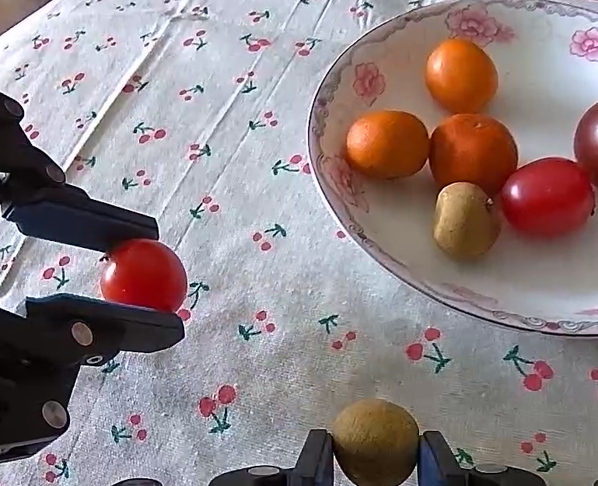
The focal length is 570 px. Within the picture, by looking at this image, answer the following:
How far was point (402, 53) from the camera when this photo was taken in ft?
0.810

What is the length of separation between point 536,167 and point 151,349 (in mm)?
141

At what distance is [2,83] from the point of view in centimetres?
31.6

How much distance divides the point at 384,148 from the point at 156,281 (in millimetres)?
90

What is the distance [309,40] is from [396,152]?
0.121 meters

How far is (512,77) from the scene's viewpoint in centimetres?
24.7

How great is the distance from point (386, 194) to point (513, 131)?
68mm

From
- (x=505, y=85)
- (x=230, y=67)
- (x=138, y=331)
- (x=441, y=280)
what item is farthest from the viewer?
(x=230, y=67)

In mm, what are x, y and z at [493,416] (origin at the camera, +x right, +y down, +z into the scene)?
(62, 55, 172)

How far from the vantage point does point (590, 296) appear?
0.577ft

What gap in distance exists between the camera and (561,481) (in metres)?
0.155

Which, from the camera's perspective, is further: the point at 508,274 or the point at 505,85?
the point at 505,85

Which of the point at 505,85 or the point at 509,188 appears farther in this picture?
the point at 505,85

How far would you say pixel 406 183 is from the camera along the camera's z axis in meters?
0.216

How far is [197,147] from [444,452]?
18.6 cm

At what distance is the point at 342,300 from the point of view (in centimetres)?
20.6

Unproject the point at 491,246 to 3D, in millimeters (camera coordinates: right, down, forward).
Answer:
(64, 0, 186)

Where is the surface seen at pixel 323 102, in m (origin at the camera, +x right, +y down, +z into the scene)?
(0.009, -0.055, 0.221)

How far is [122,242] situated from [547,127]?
17.7cm

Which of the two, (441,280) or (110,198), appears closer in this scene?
(441,280)

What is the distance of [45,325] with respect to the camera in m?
0.126

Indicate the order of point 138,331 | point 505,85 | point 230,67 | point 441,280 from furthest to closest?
1. point 230,67
2. point 505,85
3. point 441,280
4. point 138,331

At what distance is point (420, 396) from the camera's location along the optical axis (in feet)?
0.593
